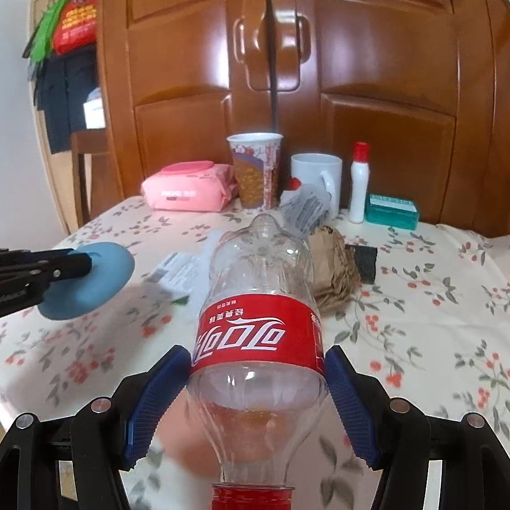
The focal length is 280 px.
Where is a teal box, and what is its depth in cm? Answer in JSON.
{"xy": [389, 211], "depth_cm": 39.5}
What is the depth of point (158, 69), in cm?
40.9
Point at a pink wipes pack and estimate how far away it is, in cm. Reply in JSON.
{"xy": [189, 184], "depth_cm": 44.5}
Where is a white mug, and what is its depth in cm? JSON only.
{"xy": [311, 168], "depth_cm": 37.5}
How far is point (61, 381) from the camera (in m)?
0.20
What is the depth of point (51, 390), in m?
0.19
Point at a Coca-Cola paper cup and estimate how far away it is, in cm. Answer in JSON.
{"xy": [255, 152], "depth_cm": 38.3}
